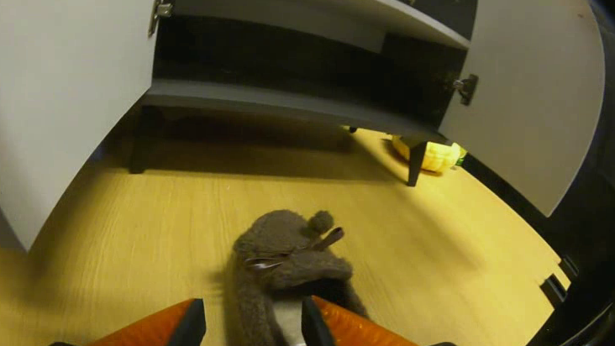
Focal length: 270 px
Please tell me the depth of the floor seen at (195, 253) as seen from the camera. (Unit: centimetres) Roughly 24.1 cm.
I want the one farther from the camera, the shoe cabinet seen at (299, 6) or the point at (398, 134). The shoe cabinet seen at (299, 6).
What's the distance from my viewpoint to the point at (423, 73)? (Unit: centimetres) Roughly 48.4 cm.
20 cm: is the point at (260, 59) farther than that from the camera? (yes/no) Yes.
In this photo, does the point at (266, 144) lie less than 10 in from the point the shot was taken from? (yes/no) No.
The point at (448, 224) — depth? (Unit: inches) Roughly 16.8 in.
